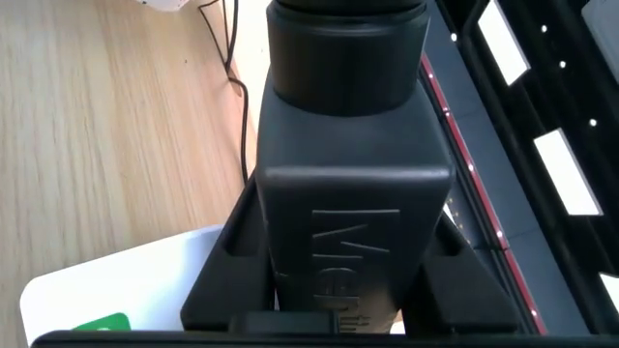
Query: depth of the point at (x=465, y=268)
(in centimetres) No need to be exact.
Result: 8 cm
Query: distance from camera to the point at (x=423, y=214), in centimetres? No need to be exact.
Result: 6 cm
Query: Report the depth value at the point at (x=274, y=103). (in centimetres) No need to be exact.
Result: 6 cm
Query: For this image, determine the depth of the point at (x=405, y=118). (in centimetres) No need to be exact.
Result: 6 cm
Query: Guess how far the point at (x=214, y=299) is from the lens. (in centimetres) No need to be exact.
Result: 7 cm
